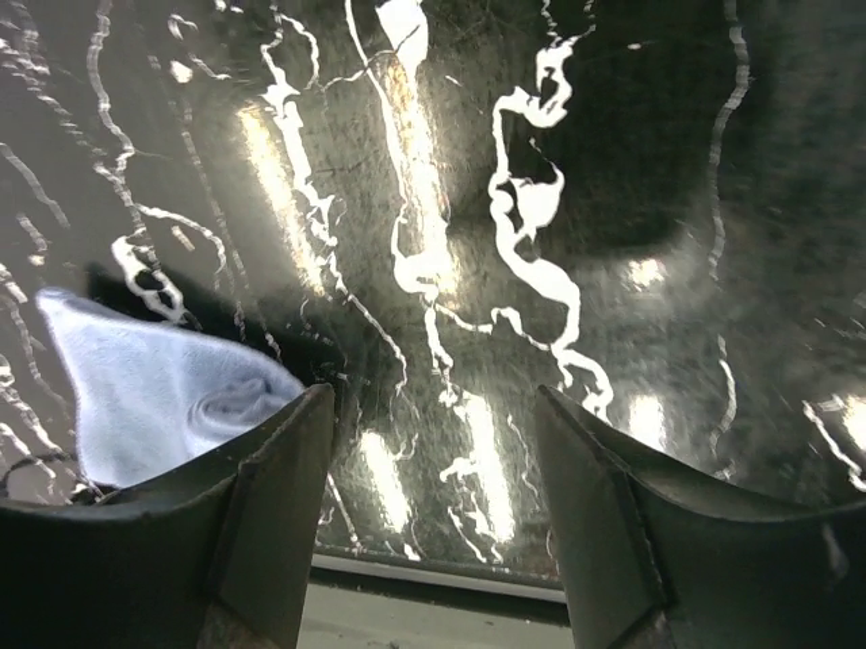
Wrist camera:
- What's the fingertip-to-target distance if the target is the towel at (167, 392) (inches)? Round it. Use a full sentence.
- The straight-line distance between the gripper tips and the towel at (167, 392) is 6 in.
